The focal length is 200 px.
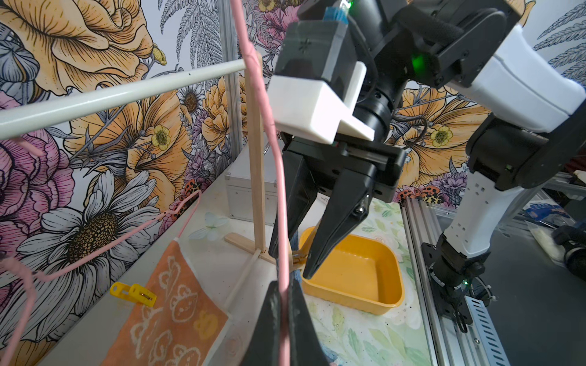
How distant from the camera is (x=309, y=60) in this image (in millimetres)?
90

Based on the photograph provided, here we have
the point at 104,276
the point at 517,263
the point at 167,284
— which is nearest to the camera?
the point at 167,284

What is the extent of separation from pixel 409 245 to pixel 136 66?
0.842 m

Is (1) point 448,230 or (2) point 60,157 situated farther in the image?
(1) point 448,230

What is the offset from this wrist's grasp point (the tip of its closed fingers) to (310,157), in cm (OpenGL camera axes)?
(1.9, 6.5, -6.9)

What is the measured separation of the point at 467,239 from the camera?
1.358 feet

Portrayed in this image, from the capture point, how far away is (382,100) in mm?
186

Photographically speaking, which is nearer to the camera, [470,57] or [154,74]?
[470,57]

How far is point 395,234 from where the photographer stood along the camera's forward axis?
659 mm

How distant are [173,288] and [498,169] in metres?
0.533

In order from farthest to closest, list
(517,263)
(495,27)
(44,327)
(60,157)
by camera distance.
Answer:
(517,263), (44,327), (60,157), (495,27)

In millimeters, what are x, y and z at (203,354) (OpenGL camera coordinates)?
(-155, -309, -381)

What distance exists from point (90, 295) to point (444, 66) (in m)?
0.722

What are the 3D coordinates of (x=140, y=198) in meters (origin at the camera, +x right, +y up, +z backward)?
(-0.373, -0.051, -0.526)

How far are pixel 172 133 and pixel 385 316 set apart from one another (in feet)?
2.274

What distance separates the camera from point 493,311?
496 mm

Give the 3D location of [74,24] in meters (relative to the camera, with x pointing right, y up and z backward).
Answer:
(-0.347, 0.234, -0.335)

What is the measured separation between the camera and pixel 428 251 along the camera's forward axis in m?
0.597

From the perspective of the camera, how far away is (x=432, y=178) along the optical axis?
736 mm

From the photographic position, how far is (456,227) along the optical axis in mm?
428

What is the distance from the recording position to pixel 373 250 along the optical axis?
56.3cm

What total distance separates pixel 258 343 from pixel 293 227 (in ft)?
0.420

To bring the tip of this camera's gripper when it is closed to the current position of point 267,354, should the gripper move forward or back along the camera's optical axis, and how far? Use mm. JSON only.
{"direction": "back", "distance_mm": 37}

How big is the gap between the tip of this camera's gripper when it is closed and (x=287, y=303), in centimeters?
1.9

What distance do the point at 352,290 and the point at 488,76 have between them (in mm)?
467

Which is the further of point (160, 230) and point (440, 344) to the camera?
point (160, 230)

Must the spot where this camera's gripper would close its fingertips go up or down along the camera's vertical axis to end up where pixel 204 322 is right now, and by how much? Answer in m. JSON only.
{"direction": "down", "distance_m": 0.208}
